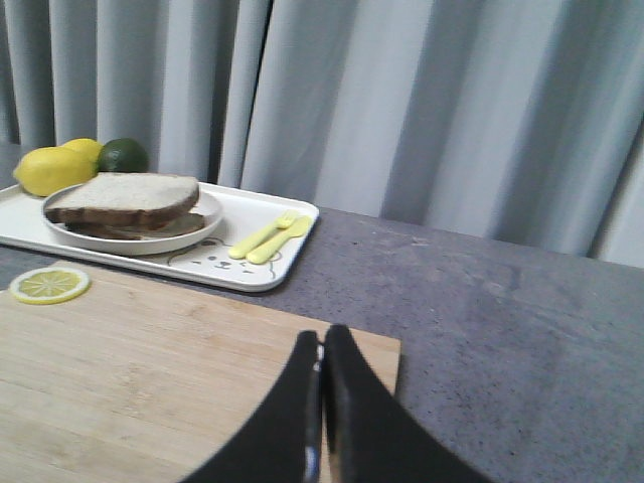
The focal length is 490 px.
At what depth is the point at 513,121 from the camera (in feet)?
2.192

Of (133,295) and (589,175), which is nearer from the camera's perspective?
(133,295)

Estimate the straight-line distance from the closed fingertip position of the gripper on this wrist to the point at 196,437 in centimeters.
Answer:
21.5

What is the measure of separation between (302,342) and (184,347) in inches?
11.41

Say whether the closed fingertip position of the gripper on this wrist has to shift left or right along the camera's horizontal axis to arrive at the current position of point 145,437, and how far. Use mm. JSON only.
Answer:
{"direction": "left", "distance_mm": 104}

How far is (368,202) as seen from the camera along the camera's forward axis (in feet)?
2.489

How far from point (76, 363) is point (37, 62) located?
0.661 metres

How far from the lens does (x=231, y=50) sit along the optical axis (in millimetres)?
746

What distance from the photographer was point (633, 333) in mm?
511

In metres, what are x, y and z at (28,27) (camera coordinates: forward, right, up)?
(0.785, -0.457, 0.318)

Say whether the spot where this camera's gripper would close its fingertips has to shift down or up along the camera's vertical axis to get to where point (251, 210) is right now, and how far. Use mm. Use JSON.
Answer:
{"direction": "up", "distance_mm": 58}

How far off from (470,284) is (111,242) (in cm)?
38.9

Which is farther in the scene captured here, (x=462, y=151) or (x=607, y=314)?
(x=462, y=151)

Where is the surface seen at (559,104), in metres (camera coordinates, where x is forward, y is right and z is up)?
(0.669, 0.323, 0.169)

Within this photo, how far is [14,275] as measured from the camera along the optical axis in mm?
460

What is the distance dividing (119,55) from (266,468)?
0.809m

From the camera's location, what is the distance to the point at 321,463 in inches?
3.05

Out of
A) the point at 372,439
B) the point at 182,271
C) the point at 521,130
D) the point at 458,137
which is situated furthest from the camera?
the point at 458,137

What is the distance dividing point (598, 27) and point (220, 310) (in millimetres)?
578

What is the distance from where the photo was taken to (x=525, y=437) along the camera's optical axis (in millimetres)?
354

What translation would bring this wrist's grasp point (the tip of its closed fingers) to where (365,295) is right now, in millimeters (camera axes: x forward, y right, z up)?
(399, 46, -36)

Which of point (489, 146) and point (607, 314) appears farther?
point (489, 146)

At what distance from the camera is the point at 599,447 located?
1.161ft

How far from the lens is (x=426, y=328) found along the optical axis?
47.0 cm

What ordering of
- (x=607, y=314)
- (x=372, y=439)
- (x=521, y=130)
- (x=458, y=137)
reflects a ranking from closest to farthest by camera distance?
(x=372, y=439) → (x=607, y=314) → (x=521, y=130) → (x=458, y=137)

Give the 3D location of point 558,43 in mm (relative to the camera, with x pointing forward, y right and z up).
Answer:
(627, 301, 234)

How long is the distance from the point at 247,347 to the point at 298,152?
0.445 metres
